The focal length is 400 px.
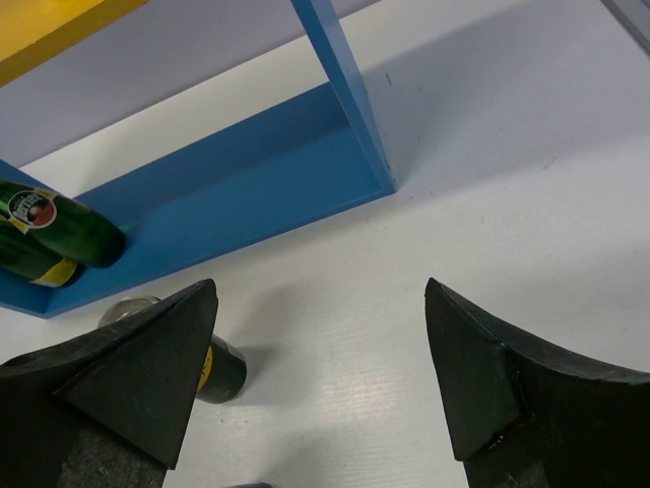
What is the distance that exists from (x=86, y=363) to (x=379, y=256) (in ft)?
1.104

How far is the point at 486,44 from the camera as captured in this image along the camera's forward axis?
0.466m

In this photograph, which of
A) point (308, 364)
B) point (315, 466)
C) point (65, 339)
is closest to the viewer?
point (315, 466)

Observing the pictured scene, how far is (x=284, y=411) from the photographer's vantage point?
36.5 centimetres

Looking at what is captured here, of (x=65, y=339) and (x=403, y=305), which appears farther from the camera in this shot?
(x=65, y=339)

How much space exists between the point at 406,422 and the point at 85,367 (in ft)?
0.979

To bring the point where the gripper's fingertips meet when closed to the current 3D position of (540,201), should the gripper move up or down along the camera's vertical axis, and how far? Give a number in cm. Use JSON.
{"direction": "up", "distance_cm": 5.5}

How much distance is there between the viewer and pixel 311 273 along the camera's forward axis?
0.418m

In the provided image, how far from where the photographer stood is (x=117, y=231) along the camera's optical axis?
1.714 ft

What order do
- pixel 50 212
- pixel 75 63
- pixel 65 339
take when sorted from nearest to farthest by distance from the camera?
pixel 50 212 < pixel 65 339 < pixel 75 63

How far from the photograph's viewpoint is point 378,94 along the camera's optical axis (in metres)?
0.495

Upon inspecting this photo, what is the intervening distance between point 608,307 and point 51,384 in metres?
0.355

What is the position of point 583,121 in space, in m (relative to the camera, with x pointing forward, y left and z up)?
(0.380, -0.240, 0.116)

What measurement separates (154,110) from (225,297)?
1.331 feet

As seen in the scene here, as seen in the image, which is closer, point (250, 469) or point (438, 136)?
point (250, 469)

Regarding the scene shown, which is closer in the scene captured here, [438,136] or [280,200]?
[438,136]

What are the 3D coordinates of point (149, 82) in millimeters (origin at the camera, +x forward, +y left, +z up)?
(644, 299, 259)

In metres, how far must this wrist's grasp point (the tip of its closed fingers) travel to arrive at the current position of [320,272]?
0.266

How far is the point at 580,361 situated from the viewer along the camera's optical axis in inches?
3.00

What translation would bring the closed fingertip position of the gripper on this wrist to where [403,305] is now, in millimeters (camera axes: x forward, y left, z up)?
(218, -70, -40)

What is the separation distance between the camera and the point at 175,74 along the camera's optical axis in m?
0.639

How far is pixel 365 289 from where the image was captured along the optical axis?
38.8 centimetres

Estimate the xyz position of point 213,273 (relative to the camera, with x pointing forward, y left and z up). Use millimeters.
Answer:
(467, 140, -38)

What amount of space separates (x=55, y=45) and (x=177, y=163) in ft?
1.089

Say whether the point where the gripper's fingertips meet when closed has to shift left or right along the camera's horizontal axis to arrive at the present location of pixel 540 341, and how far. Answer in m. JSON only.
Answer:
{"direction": "right", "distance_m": 0.051}

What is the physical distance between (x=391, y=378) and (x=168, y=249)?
0.321 meters

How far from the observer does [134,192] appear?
1.893ft
